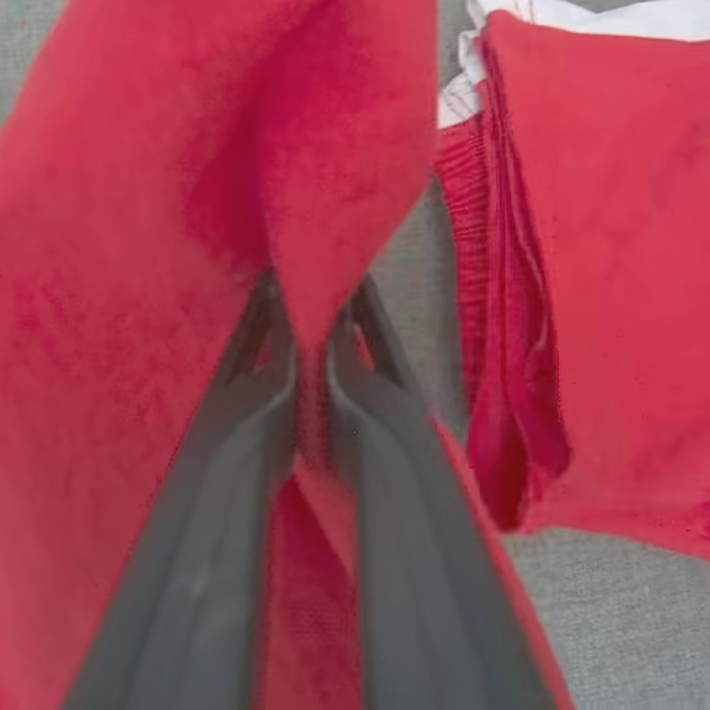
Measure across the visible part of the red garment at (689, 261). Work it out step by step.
Physical span ~ 14.5 cm
Edge pixels: (684, 42), (696, 555)
Apparent span = sqrt((696 - 684)**2 + (555 - 42)**2) = 513 px
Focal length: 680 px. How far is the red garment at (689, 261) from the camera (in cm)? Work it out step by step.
Distance from the camera = focal length * physical span / apparent span = 680 * 14.5 / 513 = 19.2 cm
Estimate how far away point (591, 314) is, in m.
0.158
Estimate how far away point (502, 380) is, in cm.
16.6
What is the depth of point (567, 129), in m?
0.177
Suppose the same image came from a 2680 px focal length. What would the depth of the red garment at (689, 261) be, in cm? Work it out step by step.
Distance from the camera = focal length * physical span / apparent span = 2680 * 14.5 / 513 = 75.8 cm
